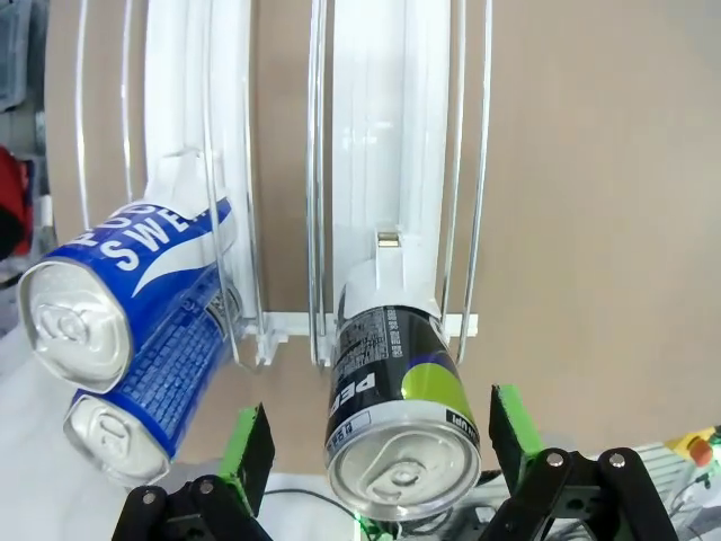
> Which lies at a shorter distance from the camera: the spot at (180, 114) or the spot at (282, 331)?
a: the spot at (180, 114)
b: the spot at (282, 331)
a
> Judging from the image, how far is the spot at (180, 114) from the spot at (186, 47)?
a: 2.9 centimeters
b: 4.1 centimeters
b
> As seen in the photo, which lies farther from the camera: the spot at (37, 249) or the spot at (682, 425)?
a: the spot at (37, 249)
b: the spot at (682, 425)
a
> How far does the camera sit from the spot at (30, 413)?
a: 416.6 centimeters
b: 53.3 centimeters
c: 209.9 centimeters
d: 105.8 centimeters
d
